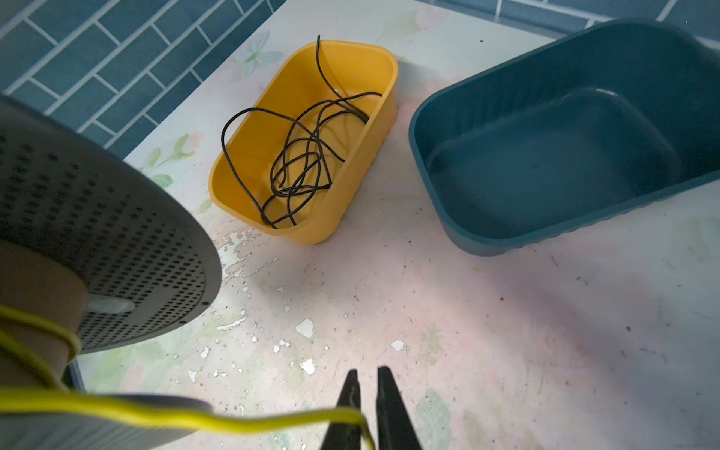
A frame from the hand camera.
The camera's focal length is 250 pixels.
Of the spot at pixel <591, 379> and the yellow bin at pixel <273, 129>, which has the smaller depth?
the spot at pixel <591, 379>

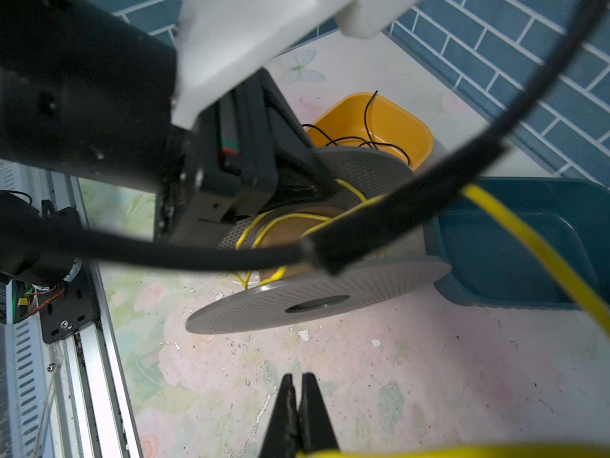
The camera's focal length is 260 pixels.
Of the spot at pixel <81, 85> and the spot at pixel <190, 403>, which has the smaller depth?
the spot at pixel <81, 85>

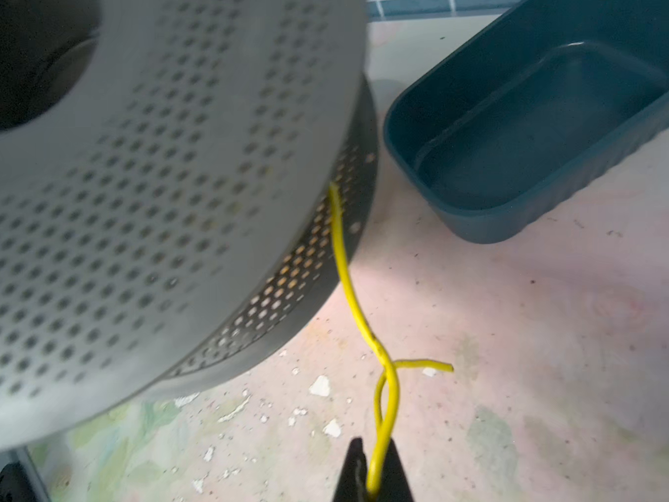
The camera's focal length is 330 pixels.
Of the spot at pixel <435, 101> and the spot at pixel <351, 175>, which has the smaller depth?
the spot at pixel <351, 175>

